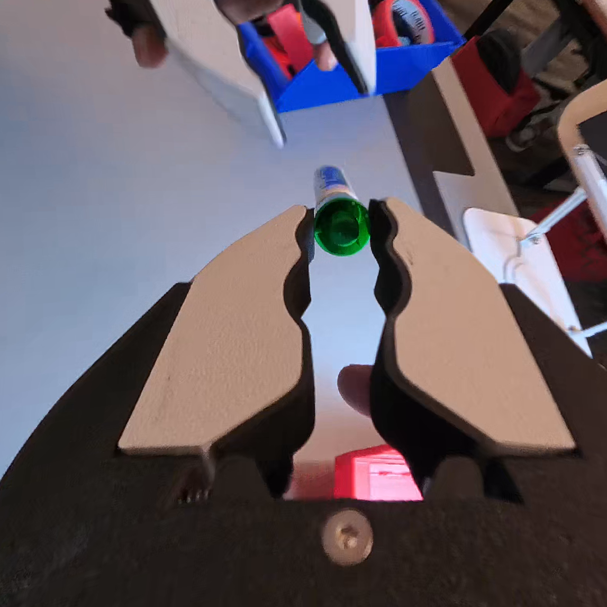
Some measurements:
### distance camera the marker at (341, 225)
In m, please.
0.127 m

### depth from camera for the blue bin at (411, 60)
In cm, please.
48.2 cm

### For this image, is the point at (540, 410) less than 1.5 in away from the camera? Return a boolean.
false

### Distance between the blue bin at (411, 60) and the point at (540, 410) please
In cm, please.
53.4 cm

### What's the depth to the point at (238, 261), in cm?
10.3 cm

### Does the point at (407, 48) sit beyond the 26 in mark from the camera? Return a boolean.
false

